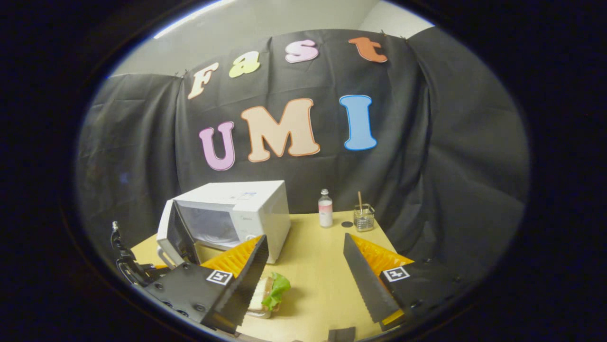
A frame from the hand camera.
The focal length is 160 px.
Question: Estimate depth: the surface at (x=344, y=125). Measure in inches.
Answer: 25

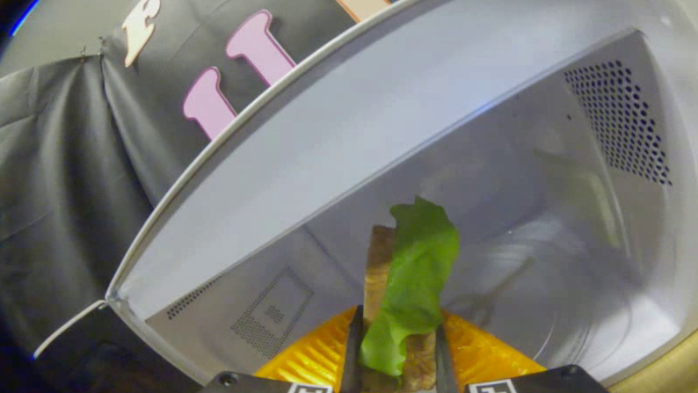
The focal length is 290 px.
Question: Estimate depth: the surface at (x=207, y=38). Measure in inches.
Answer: 18

